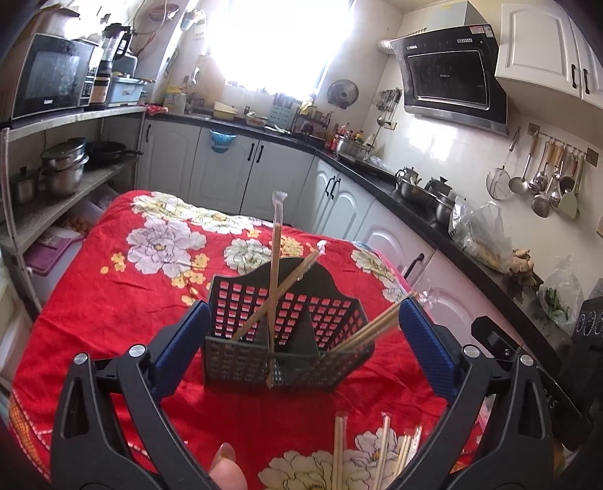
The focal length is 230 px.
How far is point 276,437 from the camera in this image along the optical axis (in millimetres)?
188

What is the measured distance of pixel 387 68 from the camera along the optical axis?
68.05 inches

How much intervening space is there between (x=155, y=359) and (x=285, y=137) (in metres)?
1.733

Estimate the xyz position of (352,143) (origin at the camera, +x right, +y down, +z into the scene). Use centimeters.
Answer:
(35.6, -66.7, 147.5)

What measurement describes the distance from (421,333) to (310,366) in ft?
0.570

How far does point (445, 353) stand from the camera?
0.065 m

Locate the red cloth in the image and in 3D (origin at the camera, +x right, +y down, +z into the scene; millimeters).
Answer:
[113, 302], at (-274, 90, 249)

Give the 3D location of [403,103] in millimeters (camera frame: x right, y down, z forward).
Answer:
(839, -1126, 1531)

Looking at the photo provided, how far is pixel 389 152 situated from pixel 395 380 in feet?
5.741

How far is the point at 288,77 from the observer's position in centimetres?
175.1

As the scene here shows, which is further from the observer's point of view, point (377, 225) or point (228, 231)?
point (377, 225)

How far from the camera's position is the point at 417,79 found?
1.160m

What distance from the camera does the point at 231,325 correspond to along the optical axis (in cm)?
26.7

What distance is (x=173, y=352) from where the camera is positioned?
71 mm

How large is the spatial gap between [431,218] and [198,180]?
4.692ft

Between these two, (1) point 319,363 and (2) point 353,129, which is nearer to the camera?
(1) point 319,363

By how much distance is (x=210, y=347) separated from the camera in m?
0.186

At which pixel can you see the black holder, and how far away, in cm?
(286, 332), 28.6 cm

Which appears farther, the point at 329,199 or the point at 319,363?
the point at 329,199
